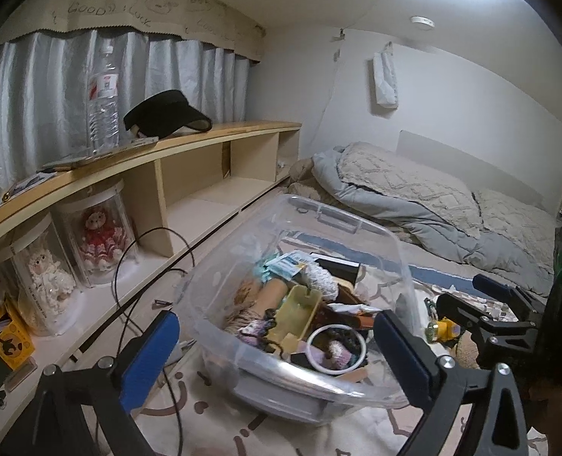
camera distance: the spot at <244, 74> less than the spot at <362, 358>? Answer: No
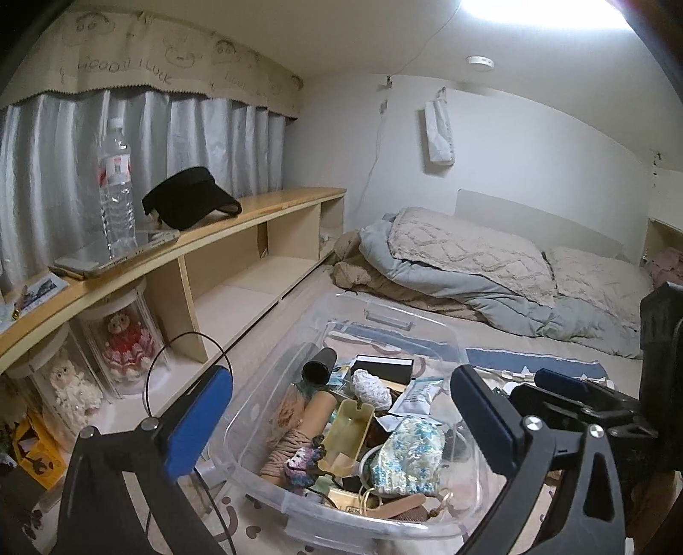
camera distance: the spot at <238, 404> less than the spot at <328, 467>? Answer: Yes
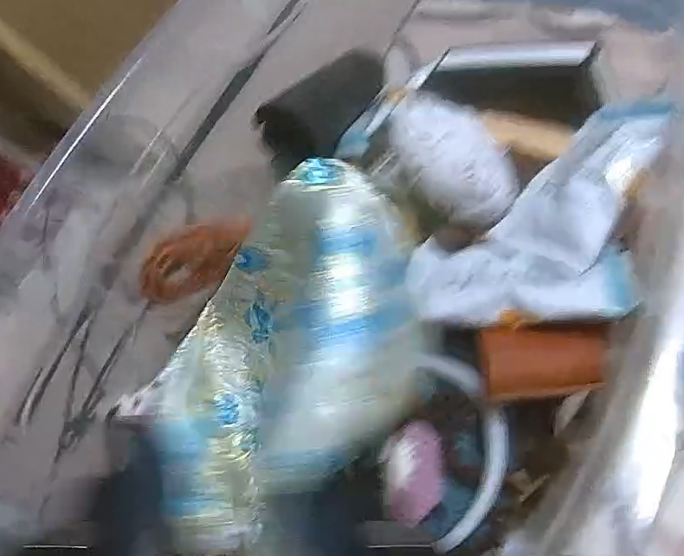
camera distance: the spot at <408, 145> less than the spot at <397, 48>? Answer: Yes
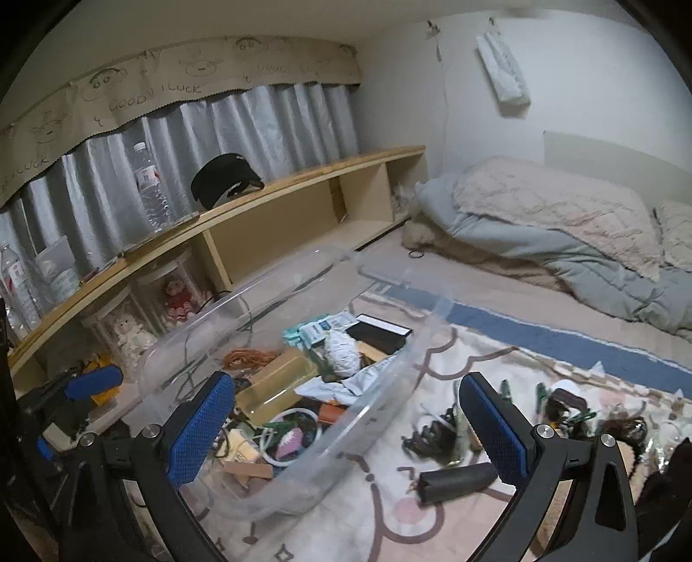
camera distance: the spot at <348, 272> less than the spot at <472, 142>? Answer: Yes
